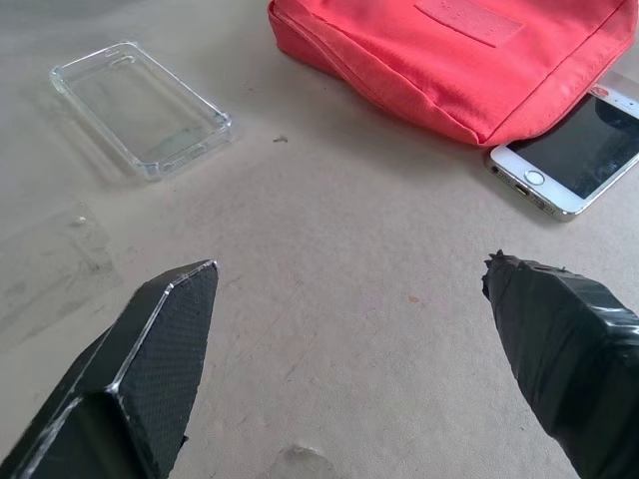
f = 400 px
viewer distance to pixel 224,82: 25.4 cm.
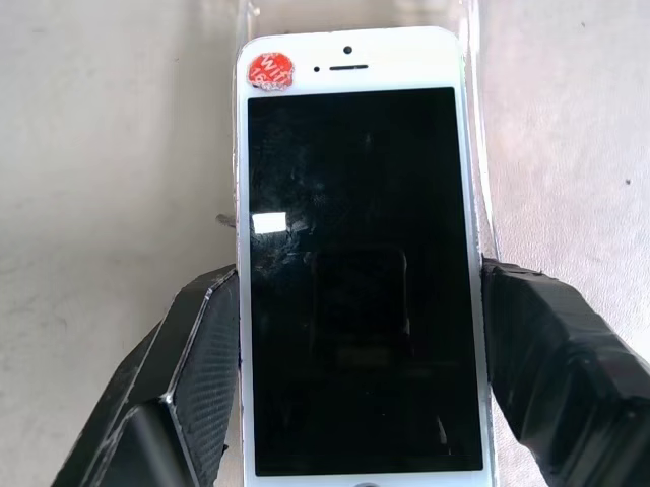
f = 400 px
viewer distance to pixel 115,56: 11.8 cm.
